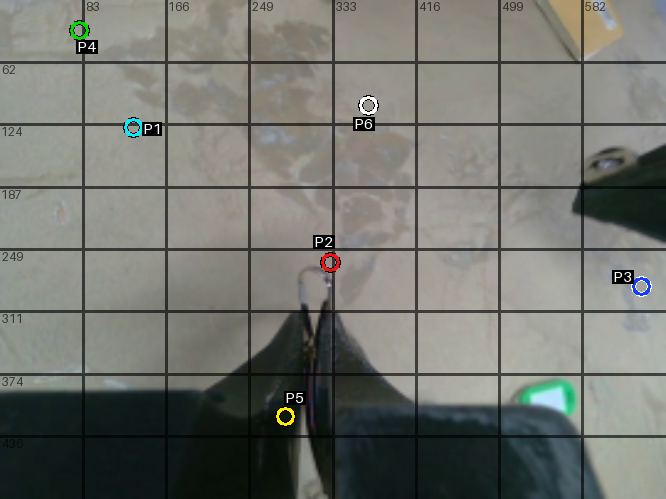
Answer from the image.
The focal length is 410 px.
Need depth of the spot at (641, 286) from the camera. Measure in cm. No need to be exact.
33 centimeters
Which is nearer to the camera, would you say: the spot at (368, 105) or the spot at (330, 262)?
the spot at (330, 262)
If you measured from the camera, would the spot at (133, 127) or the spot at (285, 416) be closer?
the spot at (285, 416)
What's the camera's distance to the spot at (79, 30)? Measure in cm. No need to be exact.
19 centimeters
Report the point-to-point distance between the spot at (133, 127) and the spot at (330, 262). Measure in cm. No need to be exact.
11 centimeters
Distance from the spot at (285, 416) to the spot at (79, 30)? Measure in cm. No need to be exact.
21 centimeters
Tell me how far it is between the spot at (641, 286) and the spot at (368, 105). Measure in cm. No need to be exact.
27 centimeters
